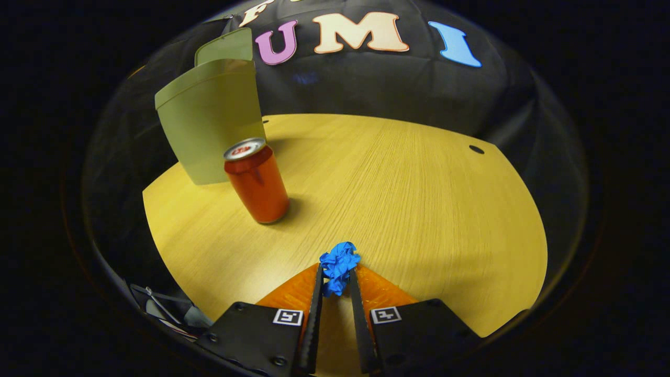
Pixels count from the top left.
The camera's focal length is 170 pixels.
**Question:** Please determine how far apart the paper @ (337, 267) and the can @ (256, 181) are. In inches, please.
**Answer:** Around 5.2 in

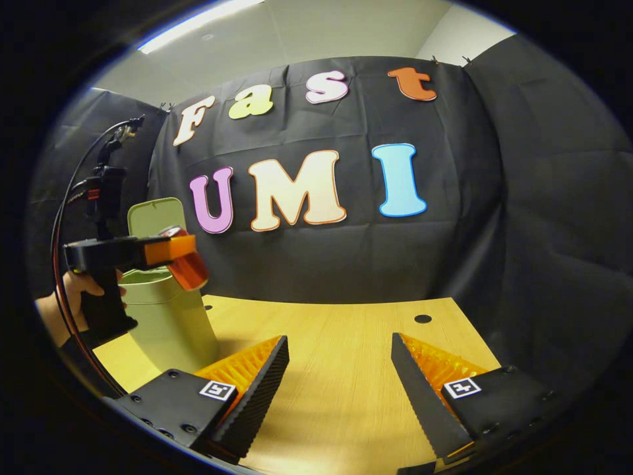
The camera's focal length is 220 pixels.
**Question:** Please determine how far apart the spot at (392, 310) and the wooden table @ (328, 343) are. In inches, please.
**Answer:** Around 11.1 in

